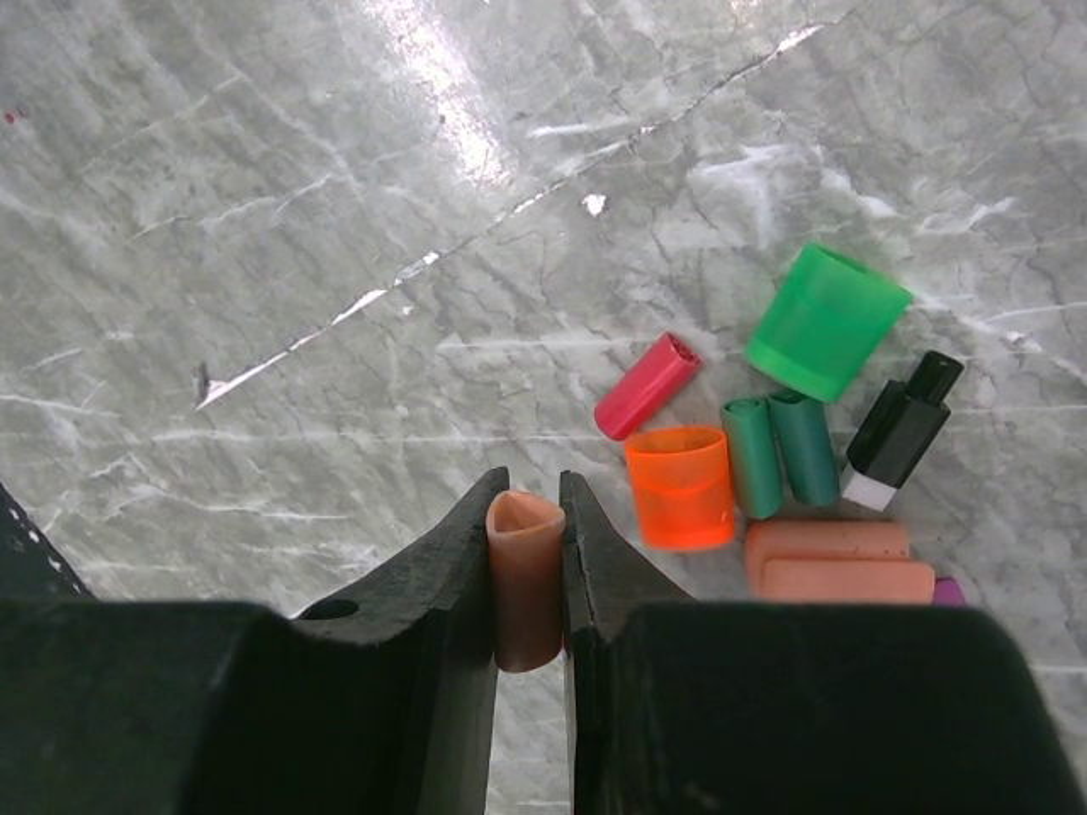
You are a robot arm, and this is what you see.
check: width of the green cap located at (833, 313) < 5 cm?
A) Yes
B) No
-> A
